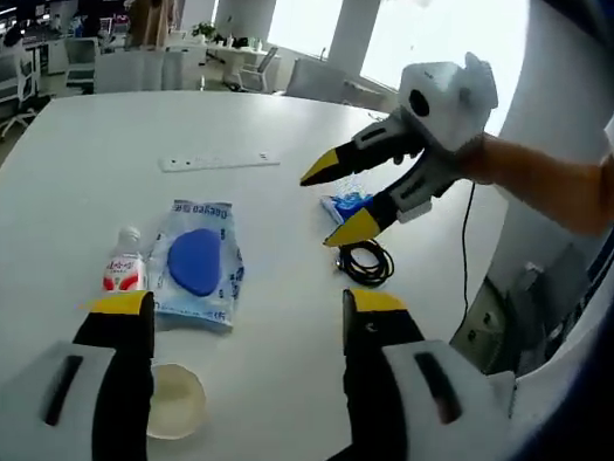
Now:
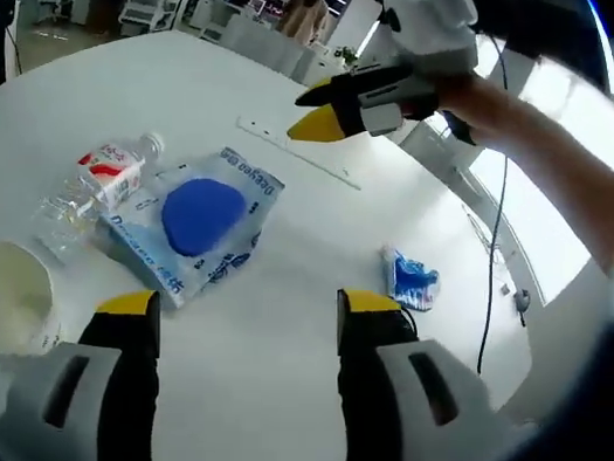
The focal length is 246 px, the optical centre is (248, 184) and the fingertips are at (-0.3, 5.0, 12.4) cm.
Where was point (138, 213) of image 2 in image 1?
[162, 290]
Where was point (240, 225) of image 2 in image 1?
[223, 250]
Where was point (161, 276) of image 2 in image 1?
[208, 316]
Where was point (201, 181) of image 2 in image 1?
[179, 239]
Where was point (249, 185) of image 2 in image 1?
[209, 219]
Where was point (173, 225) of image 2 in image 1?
[187, 281]
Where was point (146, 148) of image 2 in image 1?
[130, 242]
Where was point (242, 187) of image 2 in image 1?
[205, 224]
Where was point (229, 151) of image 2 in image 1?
[179, 202]
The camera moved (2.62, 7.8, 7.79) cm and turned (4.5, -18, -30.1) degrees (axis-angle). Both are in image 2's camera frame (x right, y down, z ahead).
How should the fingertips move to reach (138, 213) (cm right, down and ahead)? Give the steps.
Match in image 1: (162, 290)
Lens distortion: too large to triangulate
Estimated depth: about 22.3 cm
Right of the camera: about -10.8 cm
Down from the camera: about 2.8 cm
Offset = (right, down, depth) - fingertips = (-10.8, 2.8, 22.3) - (-0.3, 5.0, 12.4) = (-10.5, -2.2, 9.9) cm
Between the fingers? no
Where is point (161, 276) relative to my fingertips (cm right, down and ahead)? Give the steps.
Match in image 1: (208, 316)
Lens distortion: too large to triangulate
Estimated depth: about 18.6 cm
Right of the camera: about -7.2 cm
Down from the camera: about 7.6 cm
Offset = (right, down, depth) - fingertips = (-7.2, 7.6, 18.6) - (-0.3, 5.0, 12.4) = (-6.9, 2.6, 6.2) cm
Between the fingers? no
